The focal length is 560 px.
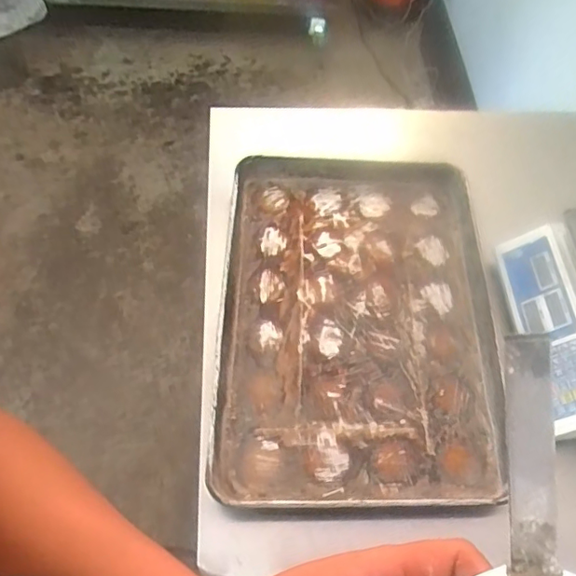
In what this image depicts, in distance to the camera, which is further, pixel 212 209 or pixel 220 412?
pixel 212 209

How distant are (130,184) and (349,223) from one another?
1420 mm

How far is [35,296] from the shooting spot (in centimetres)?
192.3

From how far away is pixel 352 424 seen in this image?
2.518ft

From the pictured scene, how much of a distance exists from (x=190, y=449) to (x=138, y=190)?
41.61 inches

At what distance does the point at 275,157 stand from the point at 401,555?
0.881m

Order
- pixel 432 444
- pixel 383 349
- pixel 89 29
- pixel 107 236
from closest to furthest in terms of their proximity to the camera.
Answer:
pixel 432 444 < pixel 383 349 < pixel 107 236 < pixel 89 29

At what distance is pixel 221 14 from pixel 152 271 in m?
1.216

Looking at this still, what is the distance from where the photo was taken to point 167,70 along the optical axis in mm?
2531

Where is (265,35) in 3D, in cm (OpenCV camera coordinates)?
(-8.7, -110.2, 260.7)

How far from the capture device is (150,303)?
1.872m

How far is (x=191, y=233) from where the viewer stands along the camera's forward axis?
78.39 inches

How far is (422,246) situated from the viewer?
954 mm

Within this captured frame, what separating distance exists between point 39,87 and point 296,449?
232.3 centimetres

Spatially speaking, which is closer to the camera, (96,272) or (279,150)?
(279,150)

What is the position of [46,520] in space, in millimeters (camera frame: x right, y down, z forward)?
(-132, 129, 315)

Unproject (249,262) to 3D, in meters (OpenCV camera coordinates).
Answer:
(-0.060, -0.039, 0.936)

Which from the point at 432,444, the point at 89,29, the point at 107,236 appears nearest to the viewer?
the point at 432,444

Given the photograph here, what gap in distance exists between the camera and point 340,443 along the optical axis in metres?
0.751

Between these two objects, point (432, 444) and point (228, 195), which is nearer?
point (432, 444)

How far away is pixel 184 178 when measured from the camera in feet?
7.081

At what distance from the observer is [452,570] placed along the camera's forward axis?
0.227 metres

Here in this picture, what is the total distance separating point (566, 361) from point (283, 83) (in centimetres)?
208.7
